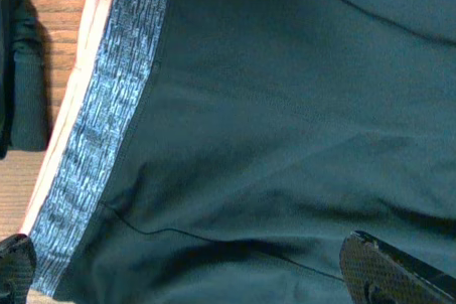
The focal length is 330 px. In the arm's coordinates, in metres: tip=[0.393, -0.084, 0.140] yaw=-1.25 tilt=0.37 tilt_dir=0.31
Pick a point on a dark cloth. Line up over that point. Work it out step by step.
Dark cloth: pixel (21, 133)
Spot straight below the gripper: (187, 162)
Error right in the image ≈ -0.114 m
Error up in the image ≈ 0.023 m
Image right, in the arm's axes = (cos(yaw), sin(yaw)) = (cos(-1.25), sin(-1.25)) = (0.315, -0.949)
Image up, in the arm's axes = (-sin(yaw), cos(yaw)) = (0.949, 0.315)
Move = error right · image right + error up · image up = -0.114 · (0.315, -0.949) + 0.023 · (0.949, 0.315) = (-0.014, 0.115) m
New position = tip + move = (0.393, -0.084) + (-0.014, 0.115) = (0.379, 0.031) m
Length of the move = √((-0.014)² + 0.115²) = 0.116 m
Lined up before moving (within 0.02 m)? 0.116 ≥ 0.02, so no
